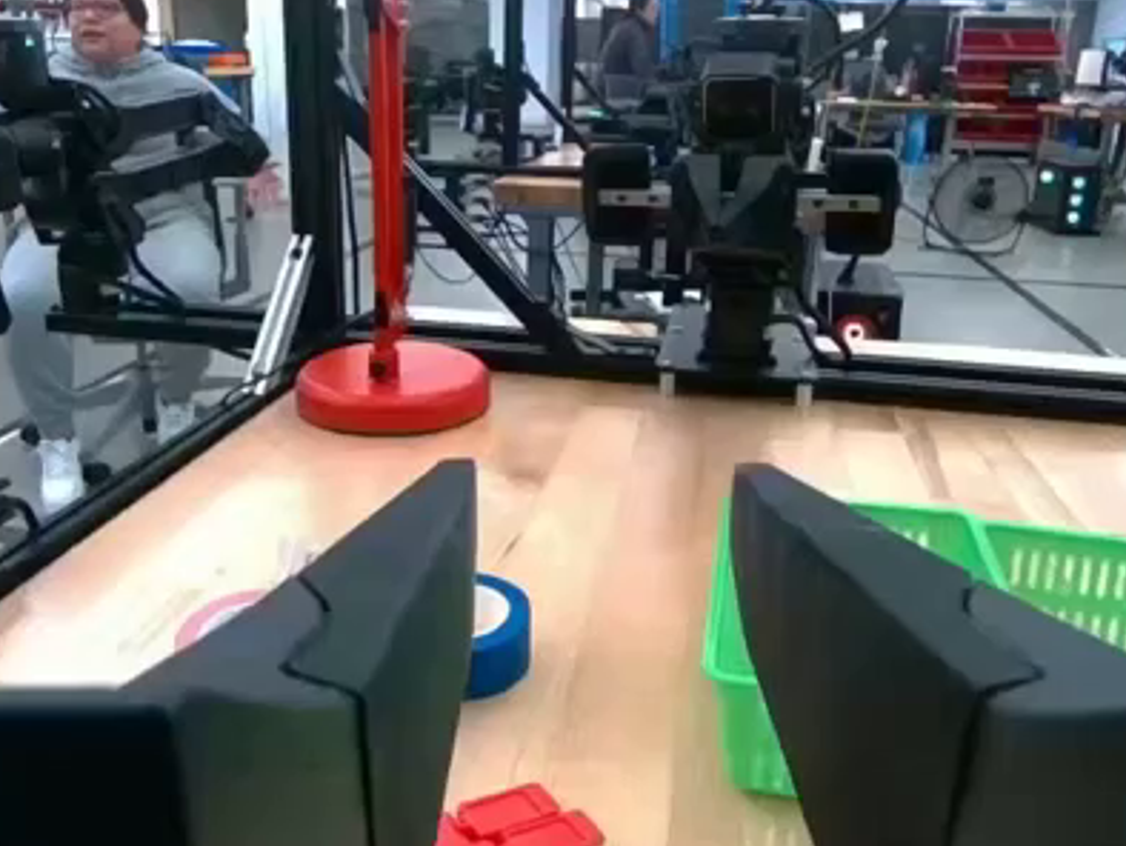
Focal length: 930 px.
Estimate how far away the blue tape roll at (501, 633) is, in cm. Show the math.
Real size ~ 5.0 cm
Edge pixels: (496, 692), (506, 581)
Apparent size = sqrt((506 - 496)**2 + (692 - 581)**2) = 111 px
Distance = focal length * real size / apparent size = 930 * 5.0 / 111 = 41.9 cm
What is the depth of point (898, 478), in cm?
60.0
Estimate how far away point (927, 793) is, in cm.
6.5
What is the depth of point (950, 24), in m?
4.734
